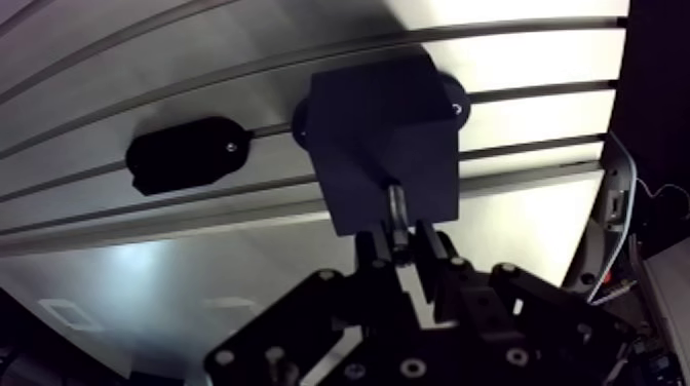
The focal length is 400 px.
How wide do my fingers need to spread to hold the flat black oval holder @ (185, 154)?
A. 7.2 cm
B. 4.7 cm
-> B.
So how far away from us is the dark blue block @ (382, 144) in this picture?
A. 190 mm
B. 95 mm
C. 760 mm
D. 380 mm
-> A.
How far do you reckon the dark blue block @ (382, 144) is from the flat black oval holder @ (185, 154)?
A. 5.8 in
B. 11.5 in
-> A.
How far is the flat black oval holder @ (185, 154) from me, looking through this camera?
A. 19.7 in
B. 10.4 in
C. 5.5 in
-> B.
